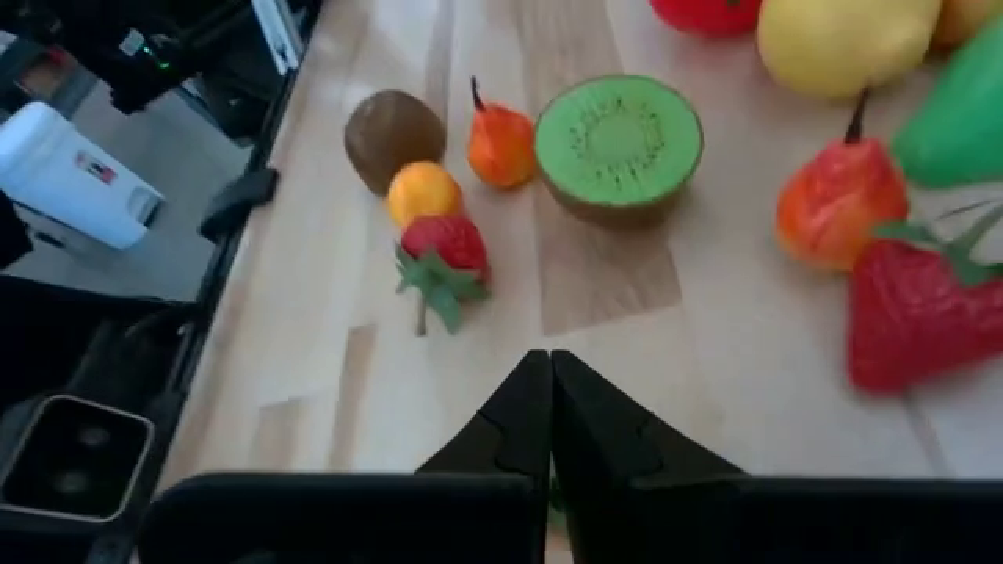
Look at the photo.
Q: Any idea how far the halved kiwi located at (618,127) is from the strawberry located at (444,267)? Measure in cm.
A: Approx. 7.2 centimeters.
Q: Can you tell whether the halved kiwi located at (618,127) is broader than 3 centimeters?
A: Yes.
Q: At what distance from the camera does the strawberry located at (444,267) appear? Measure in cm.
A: Approx. 17.4 centimeters.
